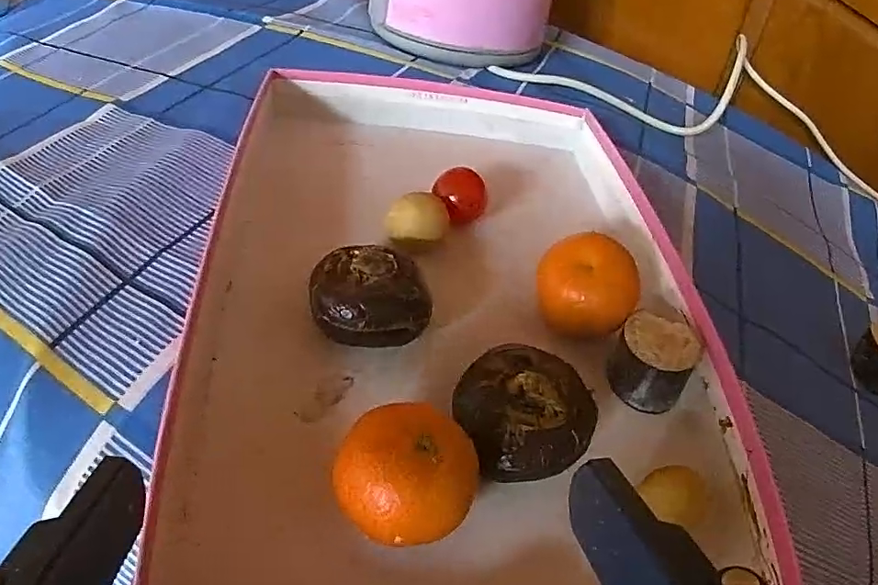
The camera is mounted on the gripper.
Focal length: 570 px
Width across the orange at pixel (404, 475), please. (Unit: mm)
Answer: 39 mm
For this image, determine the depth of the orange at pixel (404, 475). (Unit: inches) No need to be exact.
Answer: 5 in
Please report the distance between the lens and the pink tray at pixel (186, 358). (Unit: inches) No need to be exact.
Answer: 6 in
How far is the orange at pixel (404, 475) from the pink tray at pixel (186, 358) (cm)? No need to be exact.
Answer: 7 cm
